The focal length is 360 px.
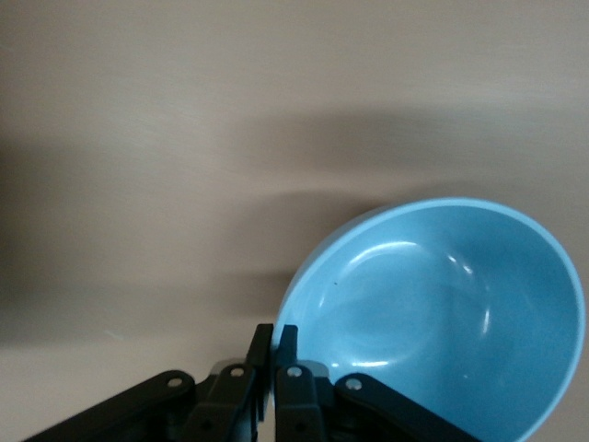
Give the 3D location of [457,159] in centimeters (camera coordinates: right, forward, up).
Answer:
(9.0, 20.0, 3.7)

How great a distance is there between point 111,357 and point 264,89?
18.7 centimetres

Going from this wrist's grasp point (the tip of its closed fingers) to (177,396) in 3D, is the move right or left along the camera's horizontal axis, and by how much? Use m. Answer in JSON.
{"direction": "left", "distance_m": 0.025}

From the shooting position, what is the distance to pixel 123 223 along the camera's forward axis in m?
0.202

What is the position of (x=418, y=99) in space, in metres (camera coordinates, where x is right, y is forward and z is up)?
(0.065, 0.191, 0.067)

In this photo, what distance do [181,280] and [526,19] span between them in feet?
0.771

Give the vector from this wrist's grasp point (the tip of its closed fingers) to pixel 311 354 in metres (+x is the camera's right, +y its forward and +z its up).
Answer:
(0.018, 0.023, -0.006)

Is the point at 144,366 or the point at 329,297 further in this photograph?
the point at 144,366

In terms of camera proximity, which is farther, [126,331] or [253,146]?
[126,331]

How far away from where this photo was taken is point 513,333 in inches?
6.91

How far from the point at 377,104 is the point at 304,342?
13.2 centimetres

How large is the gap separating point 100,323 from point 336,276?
0.147 m

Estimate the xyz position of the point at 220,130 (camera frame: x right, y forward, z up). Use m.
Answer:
(-0.041, 0.192, 0.051)

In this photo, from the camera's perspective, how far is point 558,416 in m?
0.244

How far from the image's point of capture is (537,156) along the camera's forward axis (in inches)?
7.90

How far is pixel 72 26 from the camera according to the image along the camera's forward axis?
6.98 inches

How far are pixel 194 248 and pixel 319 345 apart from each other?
8.9 cm

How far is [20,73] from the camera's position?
0.596 feet

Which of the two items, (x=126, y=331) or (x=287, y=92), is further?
(x=126, y=331)

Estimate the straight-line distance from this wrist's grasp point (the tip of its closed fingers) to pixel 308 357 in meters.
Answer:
0.028

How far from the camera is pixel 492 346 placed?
0.596 feet

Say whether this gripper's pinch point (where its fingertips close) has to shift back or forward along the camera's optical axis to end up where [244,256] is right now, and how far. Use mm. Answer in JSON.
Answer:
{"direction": "forward", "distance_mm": 44}

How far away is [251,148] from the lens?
0.194 metres

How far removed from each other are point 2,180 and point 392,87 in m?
0.218

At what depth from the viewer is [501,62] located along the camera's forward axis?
0.188 m
